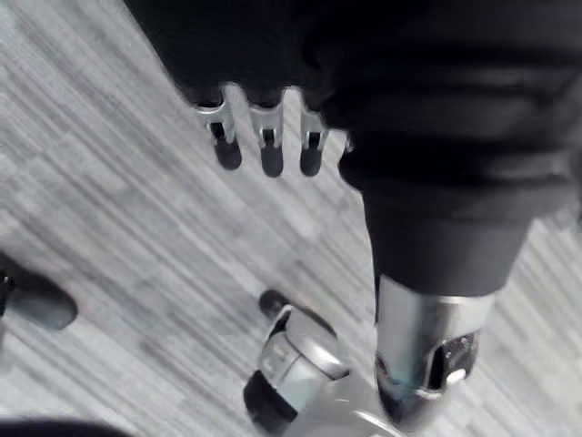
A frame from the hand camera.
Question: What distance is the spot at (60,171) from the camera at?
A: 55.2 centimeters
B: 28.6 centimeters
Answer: A

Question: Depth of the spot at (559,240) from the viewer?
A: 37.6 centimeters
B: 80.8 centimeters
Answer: B

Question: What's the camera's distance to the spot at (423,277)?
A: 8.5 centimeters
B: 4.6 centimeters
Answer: A

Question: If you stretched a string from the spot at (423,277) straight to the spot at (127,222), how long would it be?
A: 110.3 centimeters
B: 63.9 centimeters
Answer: B

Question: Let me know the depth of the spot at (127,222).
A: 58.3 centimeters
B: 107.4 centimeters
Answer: A

